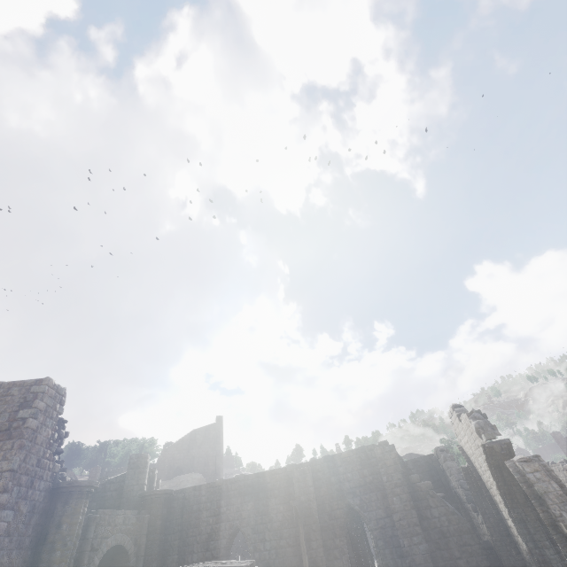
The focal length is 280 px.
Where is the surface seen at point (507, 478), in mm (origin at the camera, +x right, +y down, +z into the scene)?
(8162, 7127, 10344)

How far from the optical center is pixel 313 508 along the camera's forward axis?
1738 centimetres

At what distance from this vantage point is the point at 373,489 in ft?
56.6

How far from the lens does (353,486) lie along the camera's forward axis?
17641mm

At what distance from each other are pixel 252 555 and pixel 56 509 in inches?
441

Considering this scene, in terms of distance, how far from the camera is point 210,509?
63.7ft

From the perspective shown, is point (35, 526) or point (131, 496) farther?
point (131, 496)

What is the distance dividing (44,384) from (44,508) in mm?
5908

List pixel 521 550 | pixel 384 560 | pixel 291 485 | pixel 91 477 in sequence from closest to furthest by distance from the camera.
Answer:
pixel 521 550 < pixel 384 560 < pixel 291 485 < pixel 91 477

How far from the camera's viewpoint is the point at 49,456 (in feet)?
47.1

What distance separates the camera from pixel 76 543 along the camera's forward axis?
13945mm

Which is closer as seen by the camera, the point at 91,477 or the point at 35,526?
the point at 35,526

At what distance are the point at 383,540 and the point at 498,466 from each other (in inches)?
374

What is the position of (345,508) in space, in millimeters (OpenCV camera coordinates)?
(3716, 13607, 17109)

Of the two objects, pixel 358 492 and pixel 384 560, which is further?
pixel 358 492

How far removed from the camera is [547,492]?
793 cm

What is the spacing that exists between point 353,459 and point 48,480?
16916 mm

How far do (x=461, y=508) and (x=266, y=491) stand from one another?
14.8 m

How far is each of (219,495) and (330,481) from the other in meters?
8.00

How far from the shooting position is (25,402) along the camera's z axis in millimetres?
13773

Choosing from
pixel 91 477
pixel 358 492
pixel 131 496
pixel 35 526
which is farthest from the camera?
pixel 91 477

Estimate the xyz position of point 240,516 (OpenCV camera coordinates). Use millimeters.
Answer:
(-2820, 15266, 18609)

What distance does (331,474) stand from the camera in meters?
18.3
